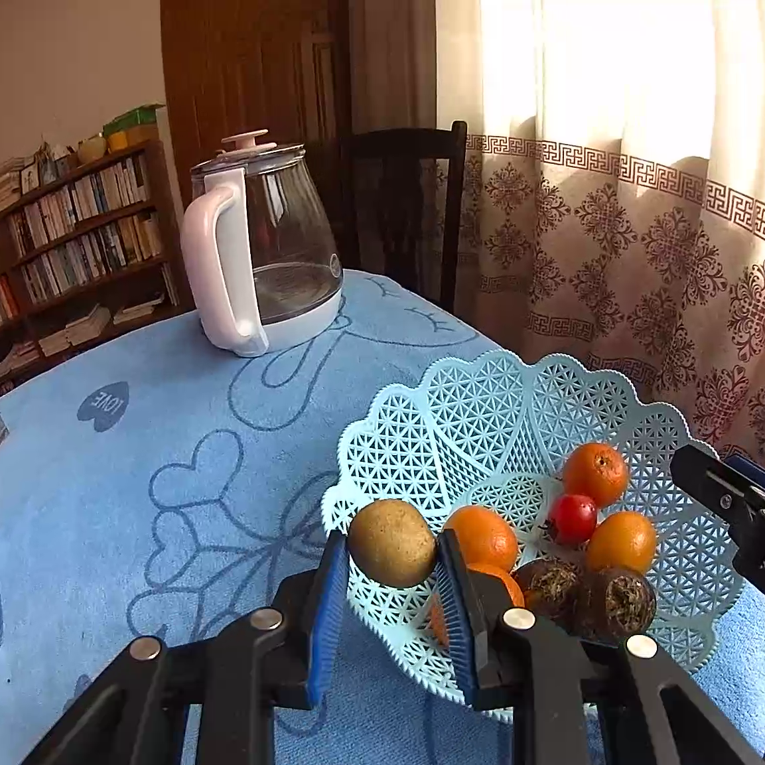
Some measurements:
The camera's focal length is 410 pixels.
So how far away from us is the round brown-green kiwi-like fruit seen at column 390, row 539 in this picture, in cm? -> The depth is 10.8 centimeters.
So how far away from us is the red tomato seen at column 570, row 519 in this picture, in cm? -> The depth is 19.6 centimeters.
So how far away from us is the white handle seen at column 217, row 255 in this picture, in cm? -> The depth is 25.6 centimeters.
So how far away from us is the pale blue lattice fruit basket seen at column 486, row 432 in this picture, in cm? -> The depth is 25.8 centimeters.
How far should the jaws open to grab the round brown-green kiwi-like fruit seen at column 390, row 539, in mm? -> It measures about 23 millimeters.
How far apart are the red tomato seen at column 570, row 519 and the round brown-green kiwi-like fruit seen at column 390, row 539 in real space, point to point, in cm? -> roughly 12.9 centimeters
